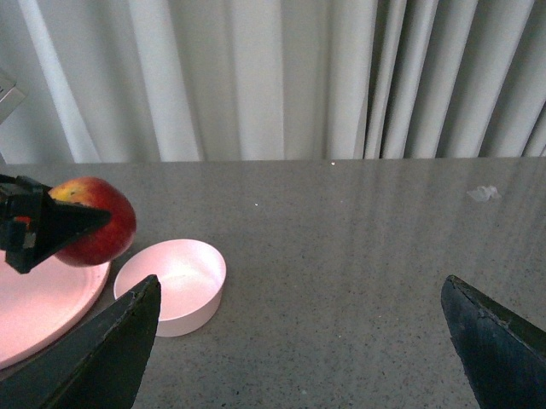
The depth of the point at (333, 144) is 69.9 cm.
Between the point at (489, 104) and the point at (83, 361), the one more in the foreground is the point at (83, 361).
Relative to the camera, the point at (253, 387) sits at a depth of 31.3 cm.
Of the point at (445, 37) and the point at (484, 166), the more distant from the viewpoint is the point at (484, 166).
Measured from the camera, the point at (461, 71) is 62.7 cm away.
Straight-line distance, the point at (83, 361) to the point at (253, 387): 28.3 cm.
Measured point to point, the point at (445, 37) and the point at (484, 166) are 27.8 cm apart.
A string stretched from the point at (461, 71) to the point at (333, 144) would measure 26.8 cm.
